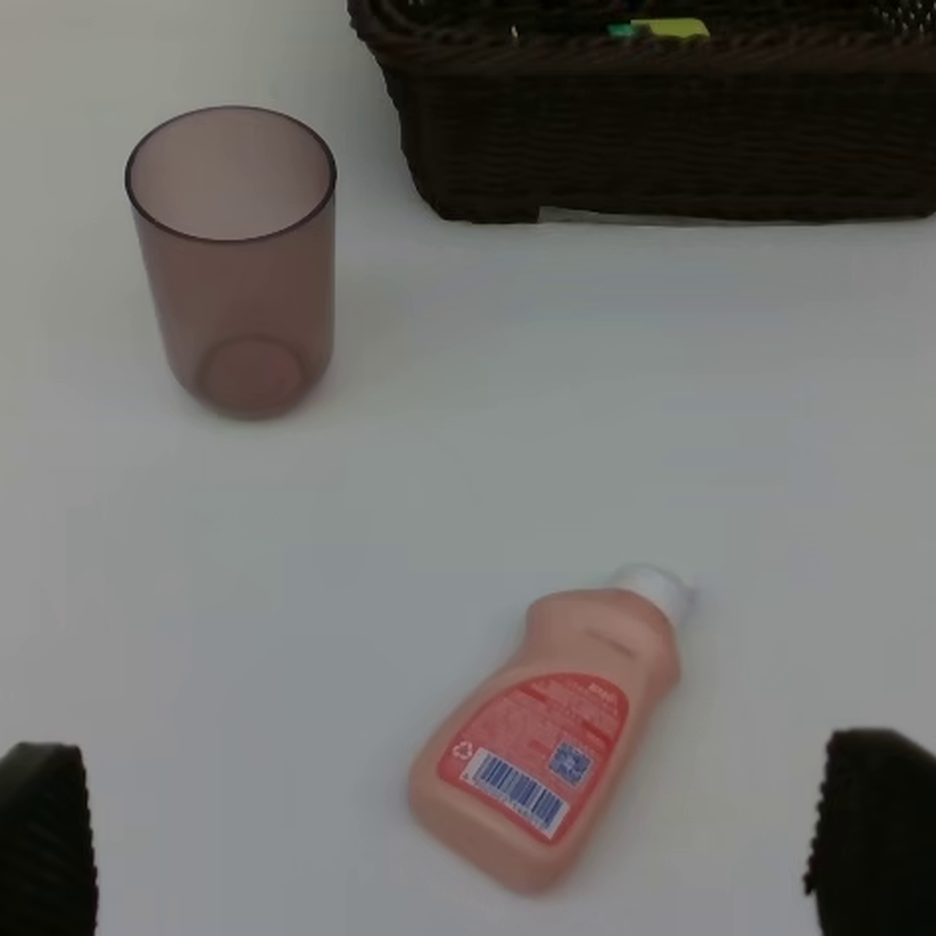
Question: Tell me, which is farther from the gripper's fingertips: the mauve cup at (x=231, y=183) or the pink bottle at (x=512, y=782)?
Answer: mauve cup

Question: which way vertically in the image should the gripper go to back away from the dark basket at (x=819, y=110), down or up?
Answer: down

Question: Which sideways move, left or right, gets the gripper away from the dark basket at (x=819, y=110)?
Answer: left

